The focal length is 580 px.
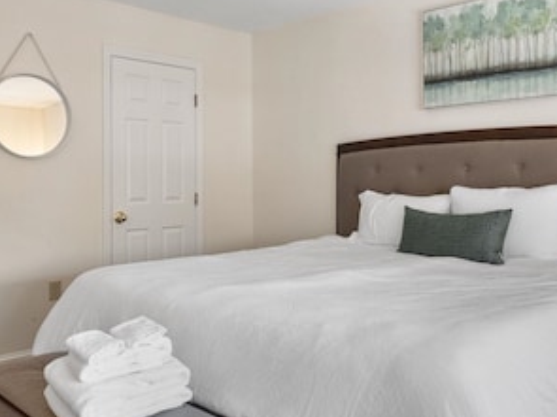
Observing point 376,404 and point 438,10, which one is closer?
point 376,404

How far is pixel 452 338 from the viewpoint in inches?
56.6

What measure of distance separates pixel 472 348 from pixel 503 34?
7.93ft

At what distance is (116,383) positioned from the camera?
1.60 m

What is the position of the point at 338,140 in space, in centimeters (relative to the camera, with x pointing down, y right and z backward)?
(-49, 44, -415)

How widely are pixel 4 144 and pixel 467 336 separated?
9.76 ft

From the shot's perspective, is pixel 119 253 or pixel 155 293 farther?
pixel 119 253

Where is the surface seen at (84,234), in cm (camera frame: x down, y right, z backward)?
(17, -128, -383)

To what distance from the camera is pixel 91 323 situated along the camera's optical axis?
88.7 inches

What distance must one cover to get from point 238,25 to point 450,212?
237 centimetres

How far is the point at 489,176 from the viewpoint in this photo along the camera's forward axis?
3255 mm

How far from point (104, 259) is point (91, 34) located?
1.50 meters

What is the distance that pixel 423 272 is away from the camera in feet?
7.87

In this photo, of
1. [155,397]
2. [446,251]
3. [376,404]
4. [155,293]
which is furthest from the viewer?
[446,251]

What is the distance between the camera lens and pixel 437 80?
11.7ft

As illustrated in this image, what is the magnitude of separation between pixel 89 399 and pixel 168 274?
0.80m

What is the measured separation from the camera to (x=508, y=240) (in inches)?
112

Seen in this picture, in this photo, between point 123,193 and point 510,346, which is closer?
point 510,346

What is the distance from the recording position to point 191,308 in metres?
1.90

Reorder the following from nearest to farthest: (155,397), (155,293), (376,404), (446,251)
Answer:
1. (376,404)
2. (155,397)
3. (155,293)
4. (446,251)

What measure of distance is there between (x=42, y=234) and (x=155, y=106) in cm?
121

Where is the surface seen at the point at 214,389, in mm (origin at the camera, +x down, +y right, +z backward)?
(531, -188, -1728)

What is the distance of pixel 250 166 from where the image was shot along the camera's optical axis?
15.8 ft
